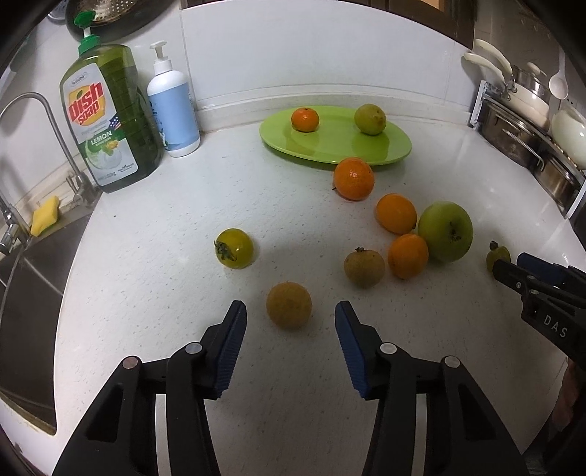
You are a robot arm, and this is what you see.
Of the yellow-green fruit seen at [370, 119] and the dull brownish-yellow round fruit seen at [288, 304], which is a longer way from the camera? the yellow-green fruit
Does the dull brownish-yellow round fruit seen at [288, 304] have a width larger than 1.6 cm? Yes or no? yes
Can you tell how far the small mandarin seen at [305, 119] is from the camera? Measure in centimetres. approximately 28.7 cm
